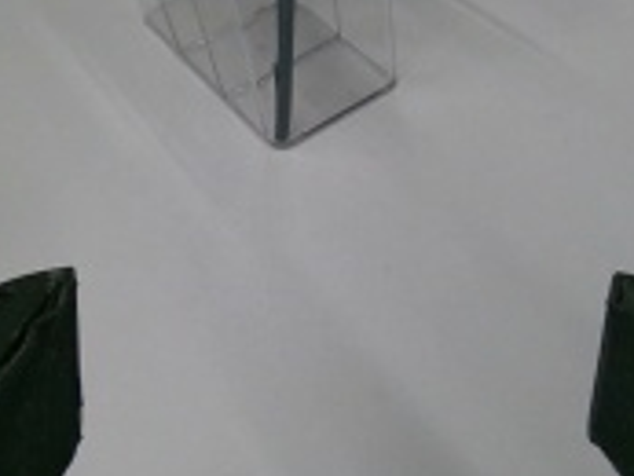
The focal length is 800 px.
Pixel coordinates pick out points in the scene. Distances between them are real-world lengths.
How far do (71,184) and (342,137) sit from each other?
0.11 metres

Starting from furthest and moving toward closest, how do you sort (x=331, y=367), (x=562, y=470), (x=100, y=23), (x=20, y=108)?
(x=100, y=23) → (x=20, y=108) → (x=331, y=367) → (x=562, y=470)

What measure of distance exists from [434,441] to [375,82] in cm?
14.9

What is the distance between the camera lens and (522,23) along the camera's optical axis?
1.105 ft

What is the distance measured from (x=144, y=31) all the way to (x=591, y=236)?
22.8 cm

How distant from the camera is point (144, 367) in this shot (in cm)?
25.3

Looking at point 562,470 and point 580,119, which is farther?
point 580,119

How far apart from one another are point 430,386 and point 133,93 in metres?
0.19

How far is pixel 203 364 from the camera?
0.821ft

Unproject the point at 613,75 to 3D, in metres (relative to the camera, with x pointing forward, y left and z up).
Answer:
(0.308, -0.110, 0.061)

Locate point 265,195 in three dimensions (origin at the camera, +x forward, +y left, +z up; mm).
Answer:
(293, 19, 15)

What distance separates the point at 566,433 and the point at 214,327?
0.11m

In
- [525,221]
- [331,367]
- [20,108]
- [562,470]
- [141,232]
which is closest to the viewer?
[562,470]

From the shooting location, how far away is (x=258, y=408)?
0.24 m

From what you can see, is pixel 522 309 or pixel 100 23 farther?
pixel 100 23

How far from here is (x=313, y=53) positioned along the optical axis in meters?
0.29

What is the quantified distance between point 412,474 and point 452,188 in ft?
0.35

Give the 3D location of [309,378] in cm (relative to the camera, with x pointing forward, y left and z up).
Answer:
(24.1, 0.3, -4.3)

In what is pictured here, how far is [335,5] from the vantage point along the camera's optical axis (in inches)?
10.97

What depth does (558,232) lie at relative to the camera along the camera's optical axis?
0.26 meters

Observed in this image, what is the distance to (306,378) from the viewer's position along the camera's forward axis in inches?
9.51

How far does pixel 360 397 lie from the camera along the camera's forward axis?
23.5 centimetres

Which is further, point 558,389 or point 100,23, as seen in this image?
point 100,23
